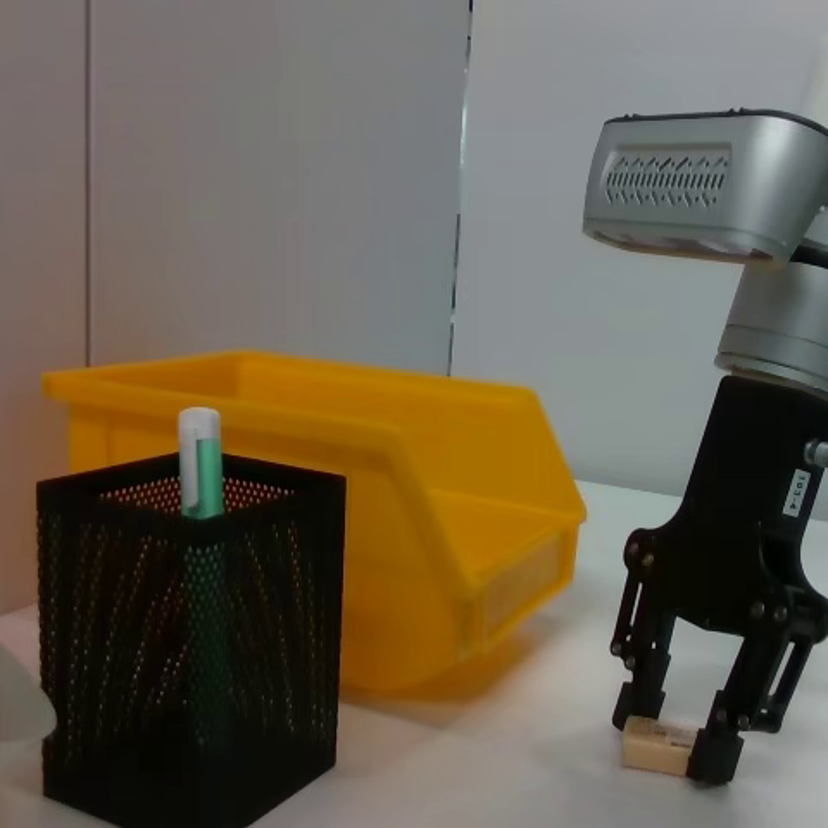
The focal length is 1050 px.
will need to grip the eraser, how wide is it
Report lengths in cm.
2.7
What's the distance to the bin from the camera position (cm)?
41.8
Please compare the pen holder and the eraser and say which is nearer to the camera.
pen holder
